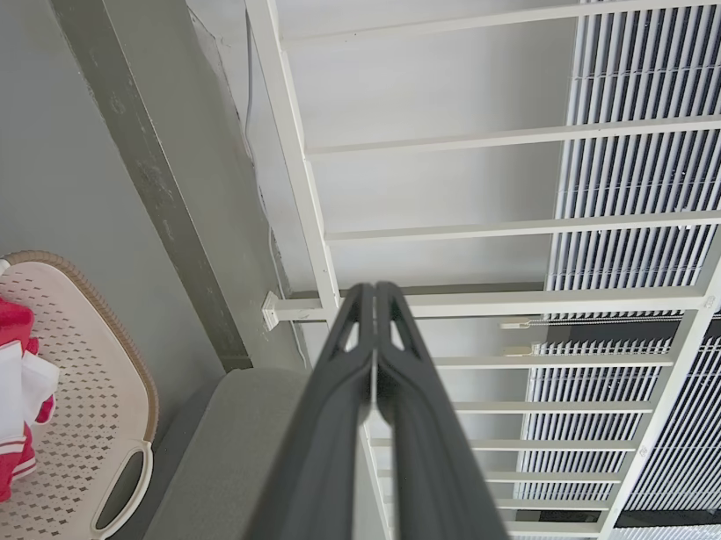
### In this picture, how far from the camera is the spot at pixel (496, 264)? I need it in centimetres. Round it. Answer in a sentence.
Along the camera's viewing axis, the spot at pixel (496, 264) is 116 centimetres out.

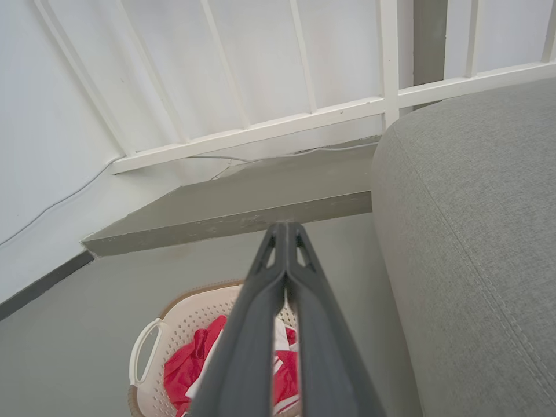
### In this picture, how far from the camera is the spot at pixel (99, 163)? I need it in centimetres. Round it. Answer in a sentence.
Along the camera's viewing axis, the spot at pixel (99, 163) is 88 centimetres out.

